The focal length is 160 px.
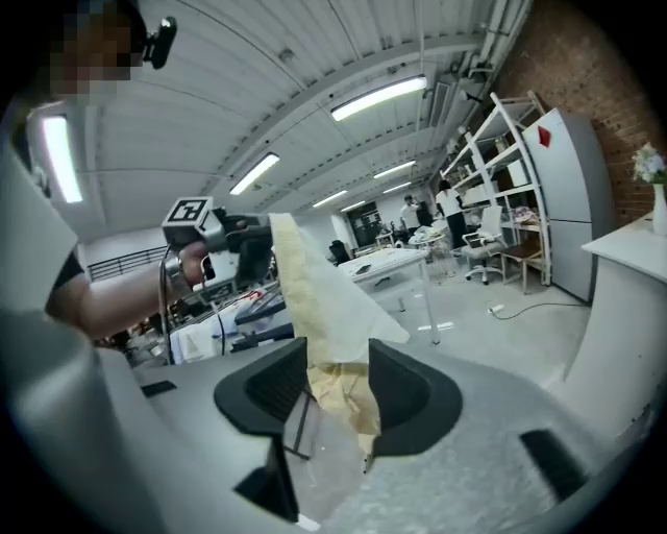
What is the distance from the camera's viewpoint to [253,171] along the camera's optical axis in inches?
83.65

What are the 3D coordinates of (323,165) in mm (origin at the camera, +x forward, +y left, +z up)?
(3444, 305, 2329)

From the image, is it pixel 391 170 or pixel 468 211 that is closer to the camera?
pixel 468 211

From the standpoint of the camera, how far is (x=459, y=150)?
2226mm

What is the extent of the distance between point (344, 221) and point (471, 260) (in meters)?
4.351

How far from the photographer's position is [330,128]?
2.225m

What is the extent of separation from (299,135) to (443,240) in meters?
3.410

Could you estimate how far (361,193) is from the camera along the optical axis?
514.1cm

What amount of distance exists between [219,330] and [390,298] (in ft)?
3.281

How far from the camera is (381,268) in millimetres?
994

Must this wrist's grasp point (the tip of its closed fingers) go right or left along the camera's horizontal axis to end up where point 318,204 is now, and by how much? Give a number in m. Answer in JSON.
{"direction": "left", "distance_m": 0.597}

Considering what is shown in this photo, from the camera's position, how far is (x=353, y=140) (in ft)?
9.037

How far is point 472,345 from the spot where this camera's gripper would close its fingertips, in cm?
143.5

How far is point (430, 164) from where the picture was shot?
4.379m

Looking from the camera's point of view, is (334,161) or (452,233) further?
(334,161)

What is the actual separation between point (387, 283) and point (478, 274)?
170.0 centimetres

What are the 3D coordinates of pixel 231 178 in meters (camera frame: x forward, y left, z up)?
(2.275, 1.837, 1.455)

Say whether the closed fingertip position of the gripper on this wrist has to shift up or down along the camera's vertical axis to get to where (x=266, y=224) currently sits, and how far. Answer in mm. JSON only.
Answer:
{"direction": "up", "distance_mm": 115}

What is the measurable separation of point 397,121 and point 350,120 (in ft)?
3.430

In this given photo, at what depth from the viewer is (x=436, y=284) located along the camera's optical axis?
212.3cm

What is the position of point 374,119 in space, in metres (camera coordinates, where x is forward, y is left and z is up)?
(2.200, -0.690, 2.550)

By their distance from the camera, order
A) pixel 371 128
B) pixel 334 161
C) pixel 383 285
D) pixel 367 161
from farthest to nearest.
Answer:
pixel 367 161, pixel 334 161, pixel 371 128, pixel 383 285

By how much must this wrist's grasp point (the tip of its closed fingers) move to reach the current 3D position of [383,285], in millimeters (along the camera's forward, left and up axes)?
(1174, -401, -147)

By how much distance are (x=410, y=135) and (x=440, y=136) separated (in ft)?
4.319

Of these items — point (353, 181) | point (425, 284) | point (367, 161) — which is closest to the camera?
point (425, 284)

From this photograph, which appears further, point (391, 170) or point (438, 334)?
point (391, 170)

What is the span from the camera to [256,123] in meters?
1.579
